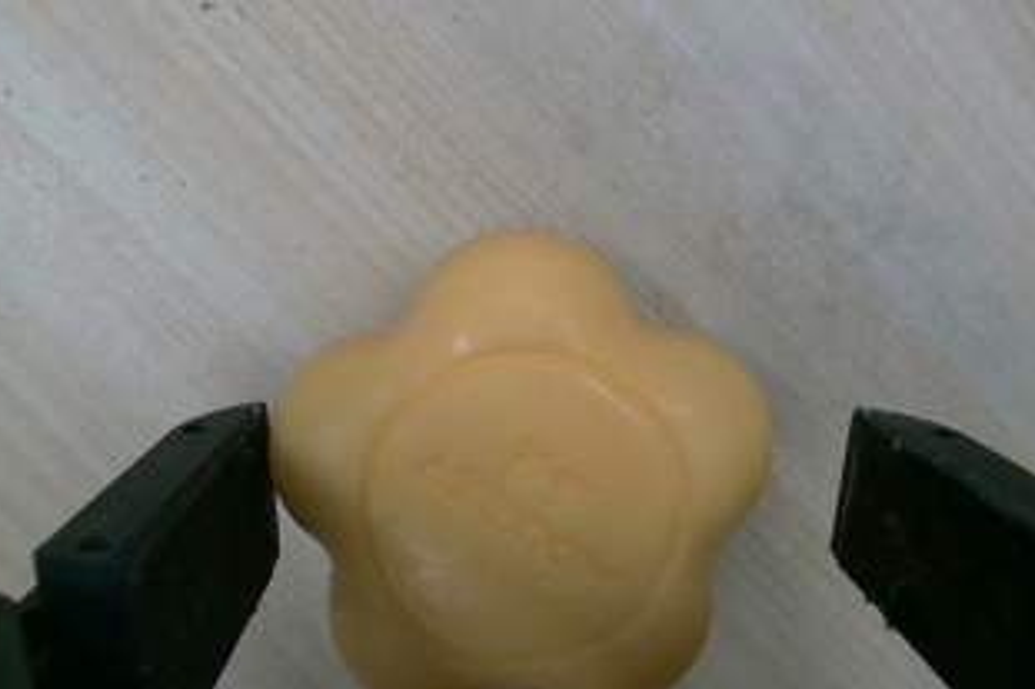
[request] In the real world, how wide is the yellow flower-shaped soap (centimetres)? Just the number.
[reply] 5.4
[request] Estimate depth: the yellow flower-shaped soap. In centimetres, please. Just the number.
[reply] 7.3
